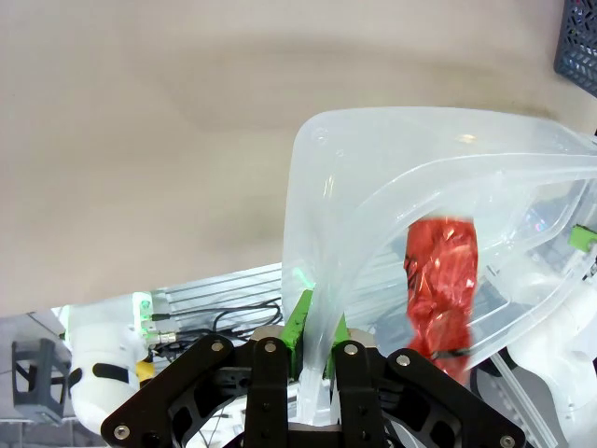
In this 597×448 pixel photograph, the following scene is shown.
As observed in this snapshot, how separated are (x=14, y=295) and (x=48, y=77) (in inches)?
11.24

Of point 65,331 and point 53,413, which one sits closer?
point 65,331

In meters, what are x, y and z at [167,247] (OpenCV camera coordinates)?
(-0.146, 0.021, 0.358)

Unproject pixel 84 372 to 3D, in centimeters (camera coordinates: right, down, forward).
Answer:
(-30.9, 20.7, 38.7)

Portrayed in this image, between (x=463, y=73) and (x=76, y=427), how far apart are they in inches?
116.88

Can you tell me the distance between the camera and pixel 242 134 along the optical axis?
12.05 inches

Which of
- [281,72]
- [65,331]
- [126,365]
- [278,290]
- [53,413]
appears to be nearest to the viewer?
[281,72]

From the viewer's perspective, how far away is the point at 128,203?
30.8 centimetres

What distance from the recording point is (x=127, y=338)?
1.562ft

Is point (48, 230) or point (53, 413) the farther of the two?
point (53, 413)

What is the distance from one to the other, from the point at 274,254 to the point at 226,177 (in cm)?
13.2

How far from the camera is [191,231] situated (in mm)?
356

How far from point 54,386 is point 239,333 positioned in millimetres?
1747

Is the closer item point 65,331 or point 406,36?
point 406,36

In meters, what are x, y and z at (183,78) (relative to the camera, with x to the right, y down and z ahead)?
(-0.097, -0.125, 0.253)

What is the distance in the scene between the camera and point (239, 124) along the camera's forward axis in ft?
0.978

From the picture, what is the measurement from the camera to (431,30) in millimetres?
291

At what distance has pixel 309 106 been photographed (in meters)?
0.310

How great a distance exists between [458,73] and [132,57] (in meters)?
0.340

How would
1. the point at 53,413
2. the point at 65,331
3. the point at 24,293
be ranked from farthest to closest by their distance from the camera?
the point at 53,413 > the point at 65,331 > the point at 24,293

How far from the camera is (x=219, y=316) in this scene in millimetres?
683

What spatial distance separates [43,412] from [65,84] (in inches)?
79.42

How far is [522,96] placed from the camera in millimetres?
389
